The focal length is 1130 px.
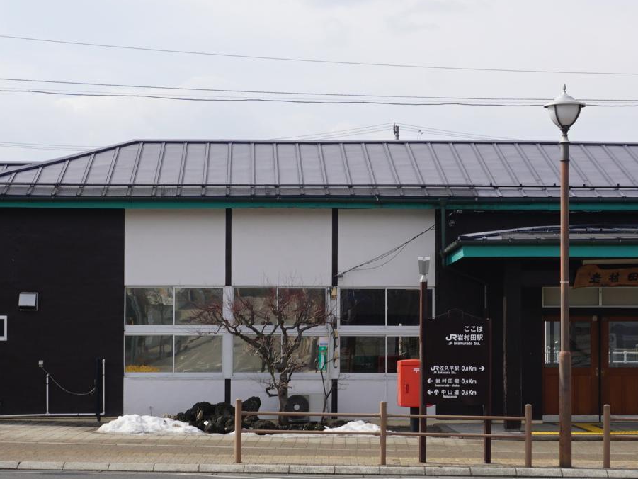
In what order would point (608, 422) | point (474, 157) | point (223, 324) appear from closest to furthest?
point (608, 422), point (223, 324), point (474, 157)

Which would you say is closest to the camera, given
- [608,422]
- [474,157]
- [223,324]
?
[608,422]

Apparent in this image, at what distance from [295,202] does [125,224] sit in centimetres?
396

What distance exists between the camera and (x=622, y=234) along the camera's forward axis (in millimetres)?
23900

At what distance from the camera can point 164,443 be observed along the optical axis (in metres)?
20.8

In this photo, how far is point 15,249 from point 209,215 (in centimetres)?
450

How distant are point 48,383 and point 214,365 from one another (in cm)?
380

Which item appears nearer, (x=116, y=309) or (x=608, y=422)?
(x=608, y=422)

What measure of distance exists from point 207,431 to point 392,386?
4.86 m

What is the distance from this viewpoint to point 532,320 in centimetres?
2573

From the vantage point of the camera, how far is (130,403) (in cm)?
2561

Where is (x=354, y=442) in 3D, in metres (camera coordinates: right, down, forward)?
(0.68, 3.87, 21.37)

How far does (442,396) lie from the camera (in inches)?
751

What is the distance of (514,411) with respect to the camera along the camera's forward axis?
79.7 feet

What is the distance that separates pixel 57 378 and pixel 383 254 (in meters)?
7.99

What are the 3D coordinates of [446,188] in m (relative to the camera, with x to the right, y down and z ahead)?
(3.00, -1.20, 26.74)

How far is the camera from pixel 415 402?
20536 mm

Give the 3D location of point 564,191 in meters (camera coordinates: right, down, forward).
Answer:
(3.94, -0.76, 18.28)

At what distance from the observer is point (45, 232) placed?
85.2 feet

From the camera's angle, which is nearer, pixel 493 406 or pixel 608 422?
pixel 608 422

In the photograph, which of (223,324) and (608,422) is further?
(223,324)

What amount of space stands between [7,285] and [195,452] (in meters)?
8.39

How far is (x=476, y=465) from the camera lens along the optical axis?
1802cm
